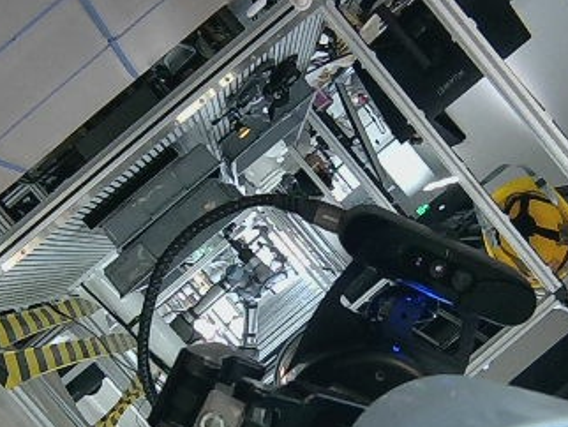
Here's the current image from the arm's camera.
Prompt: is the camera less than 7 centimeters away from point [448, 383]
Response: No.

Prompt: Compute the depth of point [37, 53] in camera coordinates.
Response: Depth: 0.996 meters.

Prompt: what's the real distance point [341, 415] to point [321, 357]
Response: Looks like 0.057 meters.

